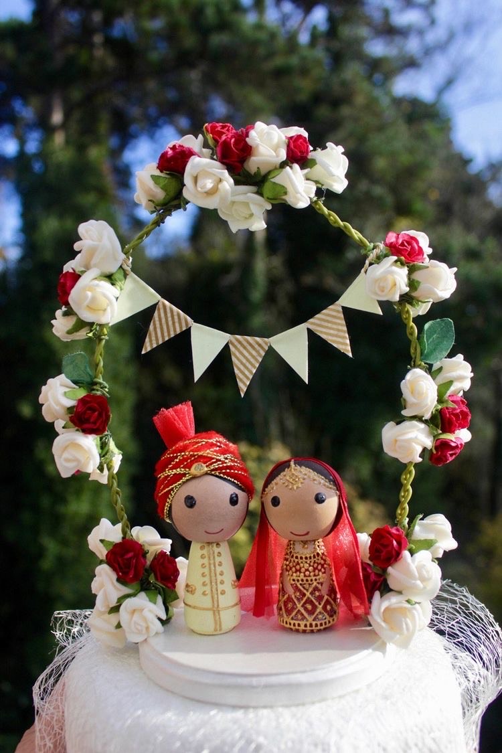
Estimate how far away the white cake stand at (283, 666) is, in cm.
35.3
